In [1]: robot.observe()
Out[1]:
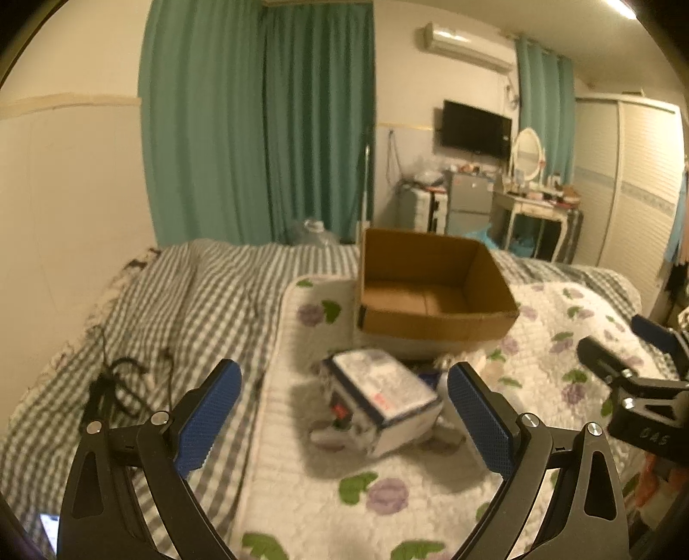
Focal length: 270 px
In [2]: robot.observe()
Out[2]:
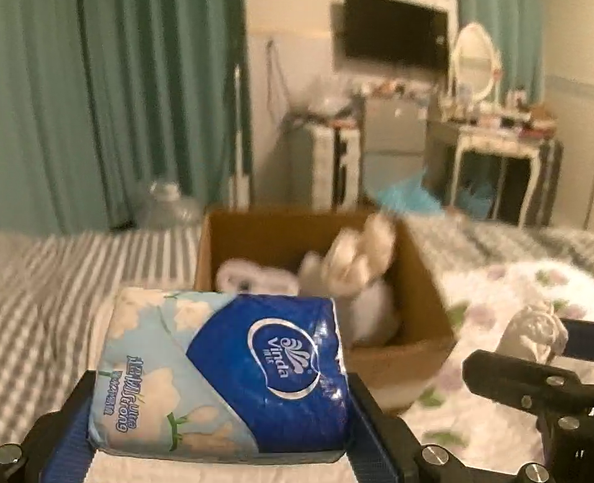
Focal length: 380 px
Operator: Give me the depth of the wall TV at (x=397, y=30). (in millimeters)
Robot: Roughly 2025 mm.
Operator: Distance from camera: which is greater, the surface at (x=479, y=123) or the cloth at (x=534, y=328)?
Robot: Probably the surface at (x=479, y=123).
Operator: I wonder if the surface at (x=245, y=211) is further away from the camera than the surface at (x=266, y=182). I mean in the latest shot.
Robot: nope
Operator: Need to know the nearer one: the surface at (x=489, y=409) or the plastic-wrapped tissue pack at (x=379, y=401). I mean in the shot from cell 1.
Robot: That would be the surface at (x=489, y=409).
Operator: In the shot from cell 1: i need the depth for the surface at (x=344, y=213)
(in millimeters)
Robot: The depth is 2259 mm.
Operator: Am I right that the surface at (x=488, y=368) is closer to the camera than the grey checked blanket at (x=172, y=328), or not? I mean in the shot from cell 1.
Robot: yep
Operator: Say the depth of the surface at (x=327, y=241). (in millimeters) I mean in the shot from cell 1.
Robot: Depth: 1668 mm.
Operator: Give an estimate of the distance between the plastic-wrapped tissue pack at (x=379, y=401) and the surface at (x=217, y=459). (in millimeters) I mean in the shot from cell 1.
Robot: 172 mm
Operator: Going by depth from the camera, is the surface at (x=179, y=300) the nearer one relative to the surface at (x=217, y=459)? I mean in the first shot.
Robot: nope
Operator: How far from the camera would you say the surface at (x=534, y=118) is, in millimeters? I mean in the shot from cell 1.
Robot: It's about 1662 mm away.
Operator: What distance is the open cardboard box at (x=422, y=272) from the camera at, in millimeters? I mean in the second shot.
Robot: The camera is 365 mm from the open cardboard box at (x=422, y=272).
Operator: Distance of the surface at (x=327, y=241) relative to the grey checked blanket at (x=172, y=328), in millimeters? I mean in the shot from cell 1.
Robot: Around 1338 mm, point to point.
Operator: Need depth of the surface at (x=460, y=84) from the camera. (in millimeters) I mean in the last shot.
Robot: Around 2220 mm.
